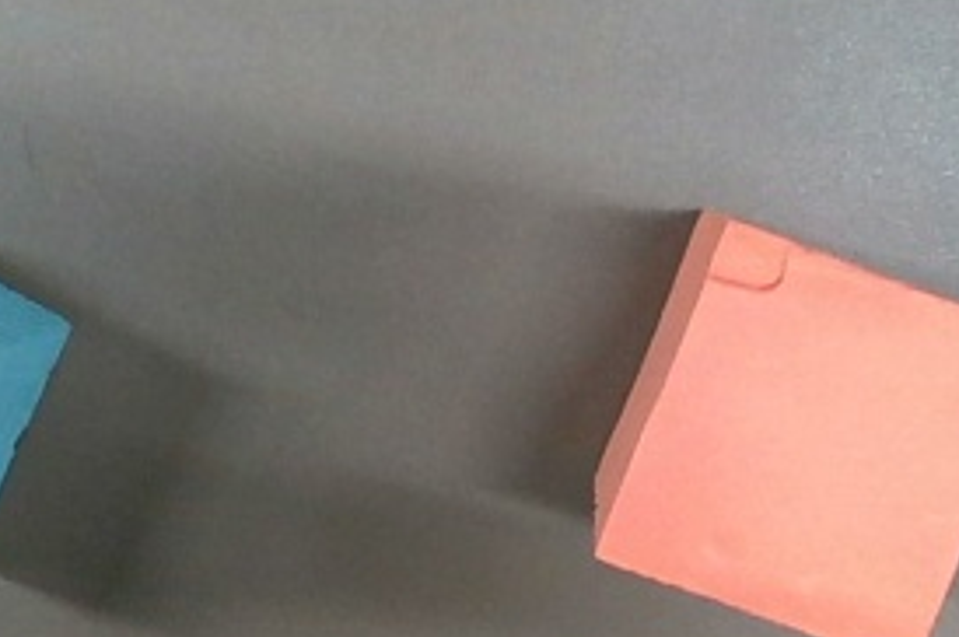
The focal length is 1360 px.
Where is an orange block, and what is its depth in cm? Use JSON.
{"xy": [824, 414], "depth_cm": 22.6}
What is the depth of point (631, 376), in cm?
28.6
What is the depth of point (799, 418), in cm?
22.6
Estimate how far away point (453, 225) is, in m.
0.28
